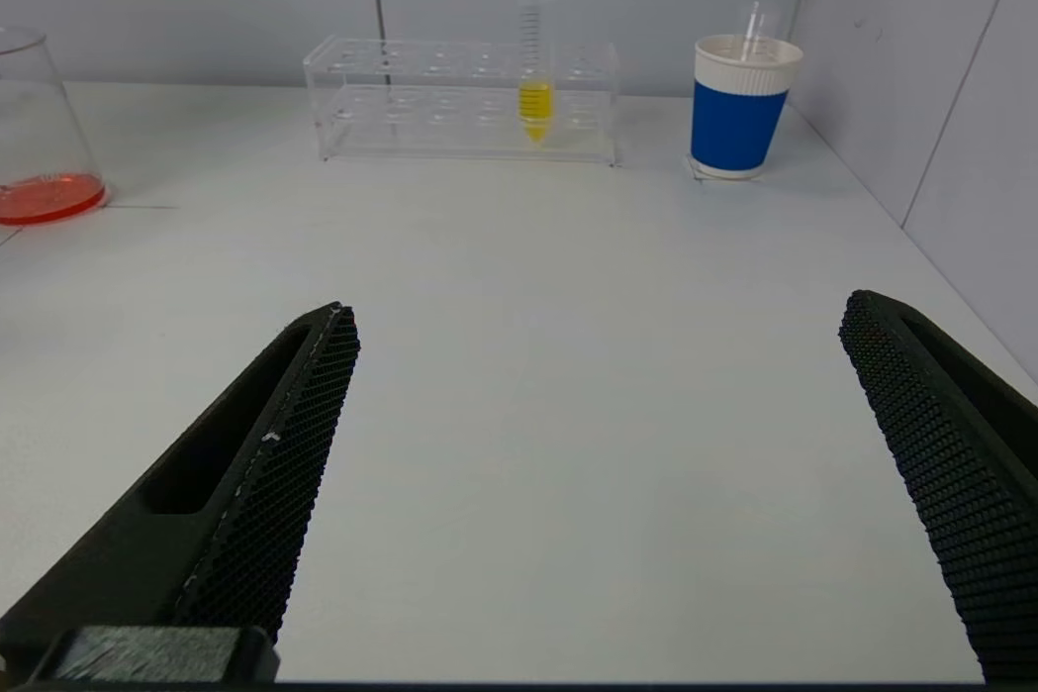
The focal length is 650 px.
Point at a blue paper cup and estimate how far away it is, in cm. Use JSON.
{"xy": [740, 86], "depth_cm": 45.2}
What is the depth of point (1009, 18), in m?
0.34
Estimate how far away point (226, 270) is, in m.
0.38
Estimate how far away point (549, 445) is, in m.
0.28
